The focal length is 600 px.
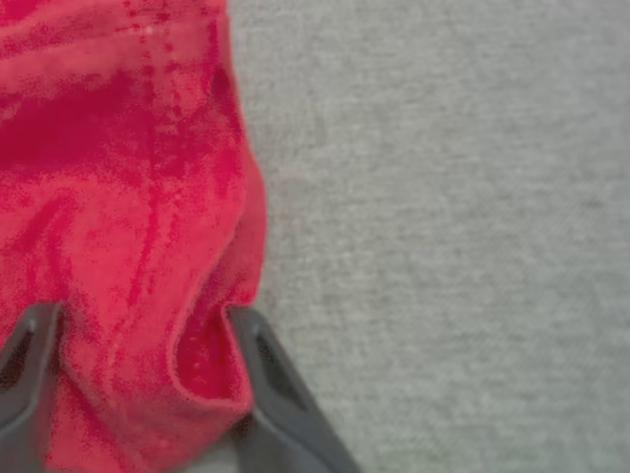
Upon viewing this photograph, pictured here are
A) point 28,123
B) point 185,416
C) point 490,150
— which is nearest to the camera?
point 185,416

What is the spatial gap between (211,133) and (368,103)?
0.040 meters

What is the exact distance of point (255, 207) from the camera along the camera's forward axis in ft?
0.364

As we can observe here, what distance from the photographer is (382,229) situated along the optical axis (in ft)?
0.376

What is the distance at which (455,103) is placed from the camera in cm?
13.9

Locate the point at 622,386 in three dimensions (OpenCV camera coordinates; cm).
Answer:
(4.5, 2.3, 9.9)

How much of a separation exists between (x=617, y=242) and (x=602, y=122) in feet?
0.104

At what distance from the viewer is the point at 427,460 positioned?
8.7 cm

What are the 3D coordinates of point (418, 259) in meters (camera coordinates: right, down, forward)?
(0.017, 0.004, 0.111)

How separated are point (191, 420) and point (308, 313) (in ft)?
0.092

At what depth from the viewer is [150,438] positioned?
84mm

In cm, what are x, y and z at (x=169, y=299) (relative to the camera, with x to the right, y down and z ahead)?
(-2.3, 1.0, 9.5)

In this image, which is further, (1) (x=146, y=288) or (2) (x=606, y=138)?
(2) (x=606, y=138)

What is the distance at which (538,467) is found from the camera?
0.089m

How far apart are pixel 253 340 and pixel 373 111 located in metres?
0.063

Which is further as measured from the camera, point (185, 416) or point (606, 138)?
point (606, 138)

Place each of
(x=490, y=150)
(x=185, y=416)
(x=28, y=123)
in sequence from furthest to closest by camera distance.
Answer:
(x=490, y=150)
(x=28, y=123)
(x=185, y=416)

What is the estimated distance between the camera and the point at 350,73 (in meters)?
0.144

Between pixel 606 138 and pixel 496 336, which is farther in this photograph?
pixel 606 138

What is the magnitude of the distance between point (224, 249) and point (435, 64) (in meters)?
0.072

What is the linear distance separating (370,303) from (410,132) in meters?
0.043

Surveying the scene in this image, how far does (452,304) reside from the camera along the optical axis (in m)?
0.106

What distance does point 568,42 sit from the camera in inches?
6.17
